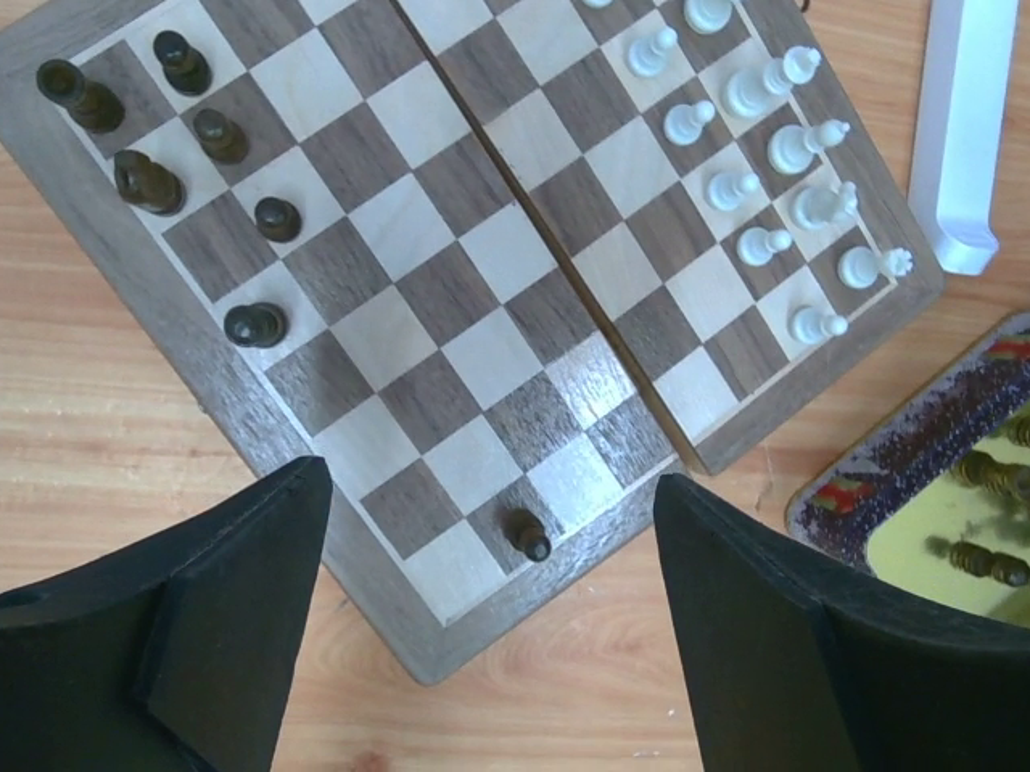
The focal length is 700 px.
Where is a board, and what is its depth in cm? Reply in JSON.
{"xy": [443, 378], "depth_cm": 27.3}
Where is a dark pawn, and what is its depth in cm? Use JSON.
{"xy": [79, 95], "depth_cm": 21.4}
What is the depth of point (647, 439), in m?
0.29
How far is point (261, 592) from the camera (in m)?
0.11
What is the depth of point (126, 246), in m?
0.25
